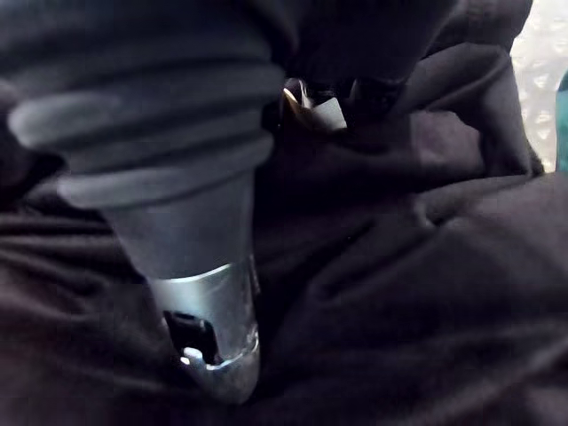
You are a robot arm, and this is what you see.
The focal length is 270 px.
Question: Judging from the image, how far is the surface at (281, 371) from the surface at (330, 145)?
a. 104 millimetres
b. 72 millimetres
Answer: b

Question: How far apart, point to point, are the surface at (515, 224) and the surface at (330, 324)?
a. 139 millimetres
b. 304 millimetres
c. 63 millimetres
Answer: c

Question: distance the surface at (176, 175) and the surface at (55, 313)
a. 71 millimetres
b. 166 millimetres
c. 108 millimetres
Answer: a

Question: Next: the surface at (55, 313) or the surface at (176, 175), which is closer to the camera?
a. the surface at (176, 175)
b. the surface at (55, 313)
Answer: a

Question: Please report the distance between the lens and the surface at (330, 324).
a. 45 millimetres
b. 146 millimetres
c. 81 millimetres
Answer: c

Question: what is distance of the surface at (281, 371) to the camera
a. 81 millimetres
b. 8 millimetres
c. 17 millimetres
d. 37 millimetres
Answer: a

